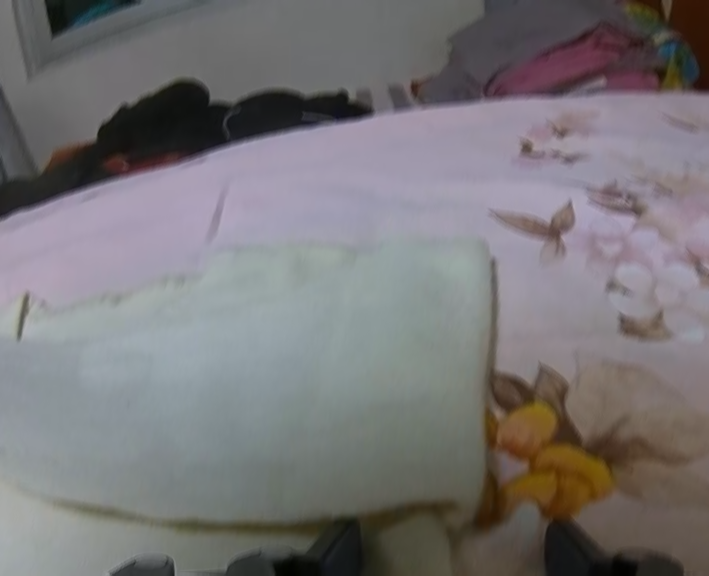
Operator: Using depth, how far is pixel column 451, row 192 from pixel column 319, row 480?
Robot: My estimate is 23.0cm.
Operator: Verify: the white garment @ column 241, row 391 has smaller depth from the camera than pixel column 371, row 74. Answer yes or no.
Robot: Yes.
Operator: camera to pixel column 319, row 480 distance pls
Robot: It's roughly 17.1cm from the lens.
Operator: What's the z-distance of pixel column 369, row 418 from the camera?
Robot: Roughly 18.9cm.
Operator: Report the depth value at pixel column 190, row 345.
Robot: Its depth is about 23.9cm.
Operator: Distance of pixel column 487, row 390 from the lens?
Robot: Depth: 20.2cm.
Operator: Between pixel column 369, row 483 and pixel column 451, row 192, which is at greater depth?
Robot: Pixel column 451, row 192 is farther.
